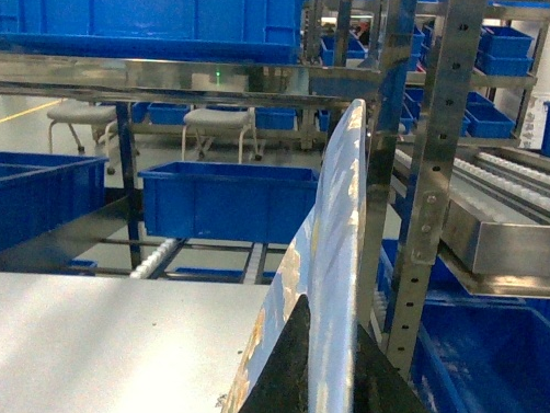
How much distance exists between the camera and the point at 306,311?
0.089 meters

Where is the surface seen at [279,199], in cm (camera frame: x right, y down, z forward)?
(1.4, -1.6, 110.0)

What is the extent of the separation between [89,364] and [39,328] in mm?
114

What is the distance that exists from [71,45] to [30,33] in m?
0.051

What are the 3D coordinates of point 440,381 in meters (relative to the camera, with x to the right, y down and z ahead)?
(0.328, 0.347, 0.858)

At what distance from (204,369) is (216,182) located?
62.0 cm

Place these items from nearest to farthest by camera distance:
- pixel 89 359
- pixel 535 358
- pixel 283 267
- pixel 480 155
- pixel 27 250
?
pixel 283 267 < pixel 89 359 < pixel 27 250 < pixel 535 358 < pixel 480 155

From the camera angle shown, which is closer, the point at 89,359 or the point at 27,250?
the point at 89,359

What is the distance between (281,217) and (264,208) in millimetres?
47

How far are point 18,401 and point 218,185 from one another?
0.684 m

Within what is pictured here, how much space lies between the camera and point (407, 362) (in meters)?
0.797

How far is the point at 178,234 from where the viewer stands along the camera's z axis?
1146 millimetres

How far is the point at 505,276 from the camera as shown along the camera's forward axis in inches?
22.64

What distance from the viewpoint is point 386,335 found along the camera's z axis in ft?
2.596

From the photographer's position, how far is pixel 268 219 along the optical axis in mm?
1116

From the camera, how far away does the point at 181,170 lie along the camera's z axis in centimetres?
140.7

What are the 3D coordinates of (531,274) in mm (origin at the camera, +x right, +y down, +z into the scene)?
(336, 89, 566)

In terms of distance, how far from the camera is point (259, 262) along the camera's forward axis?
0.997 m

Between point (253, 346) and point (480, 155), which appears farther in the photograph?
point (480, 155)

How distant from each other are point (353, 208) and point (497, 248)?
54.3 centimetres

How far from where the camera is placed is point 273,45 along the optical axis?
22.32 inches

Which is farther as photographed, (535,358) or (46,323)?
(535,358)

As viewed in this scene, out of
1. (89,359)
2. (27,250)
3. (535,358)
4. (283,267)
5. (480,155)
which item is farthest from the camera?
(480,155)
